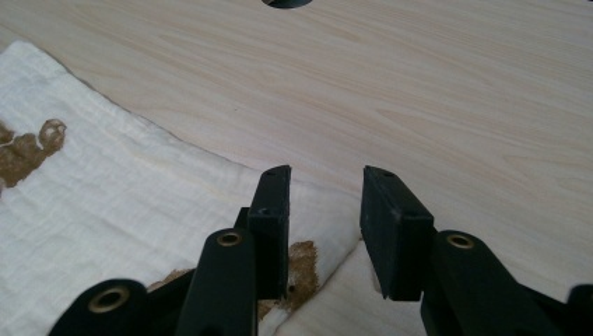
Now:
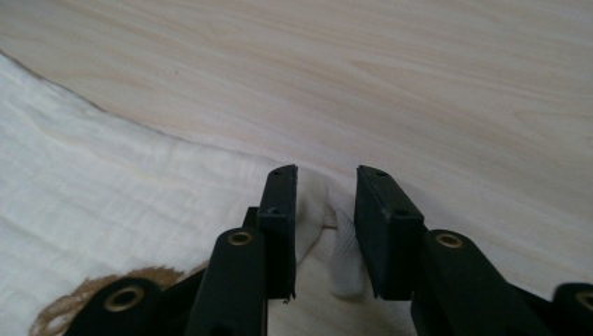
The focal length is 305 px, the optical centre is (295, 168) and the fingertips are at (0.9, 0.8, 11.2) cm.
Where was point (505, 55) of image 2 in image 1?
[496, 111]
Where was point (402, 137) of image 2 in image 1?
[416, 171]
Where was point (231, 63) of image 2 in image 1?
[280, 105]
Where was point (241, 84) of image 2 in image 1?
[288, 123]
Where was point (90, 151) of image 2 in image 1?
[172, 172]
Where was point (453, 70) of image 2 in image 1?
[456, 121]
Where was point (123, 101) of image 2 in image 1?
[197, 133]
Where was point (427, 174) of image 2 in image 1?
[435, 200]
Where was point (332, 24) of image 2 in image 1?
[360, 78]
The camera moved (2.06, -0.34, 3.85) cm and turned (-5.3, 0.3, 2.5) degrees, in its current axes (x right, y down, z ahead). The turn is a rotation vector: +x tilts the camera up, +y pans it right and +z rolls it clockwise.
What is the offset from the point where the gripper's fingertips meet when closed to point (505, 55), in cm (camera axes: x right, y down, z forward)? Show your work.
Match in image 1: (496, 111)
Lens distortion: small
Corrected for the turn = (496, 111) rotated by (5.3, -0.3, -2.5) degrees = (495, 73)
Parallax in y = 73 − 55 = 18 px
Pixels from centre = 73 − 168 = -95 px
Depth = (focal length × move down − pixels from centre × move ahead) ÷ parallax = (305 × (-0.34) − (-95) × 3.85) ÷ 18 = (-103.7 − (-365.75)) ÷ 18 = 262.05 ÷ 18 = 14.6 cm
Right of the camera ≈ 10.2 cm
Down from the camera ≈ -5.5 cm
Offset = (right, down, depth) − fingertips = (10.2, -5.5, 14.6) − (0.9, 0.8, 11.2) = (9.3, -6.3, 3.4) cm
Between the fingers? no
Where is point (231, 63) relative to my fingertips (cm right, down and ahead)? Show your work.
Match in image 1: (280, 105)
Lens distortion: small
Corrected for the turn = (280, 105) rotated by (5.3, -0.3, -2.5) degrees = (275, 76)
Parallax in x = 275 − 231 = 44 px
Pixels from centre = 275 − 295 = -20 px
Depth = (focal length × move right − pixels from centre × move ahead) ÷ parallax = (305 × 2.06 − (-20) × 3.85) ÷ 44 = (628.3 − (-77)) ÷ 44 = 705.3 ÷ 44 = 16.0 cm
Right of the camera = (x − centre x) × depth ÷ focal length = (231 − 295) × 16.0 ÷ 305 = -3.4 cm
Down from the camera = (y − centre y) × depth ÷ focal length = (63 − 168) × 16.0 ÷ 305 = -5.5 cm
Offset = (right, down, depth) − fingertips = (-3.4, -5.5, 16.0) − (0.9, 0.8, 11.2) = (-4.3, -6.3, 4.8) cm
Between the fingers? no
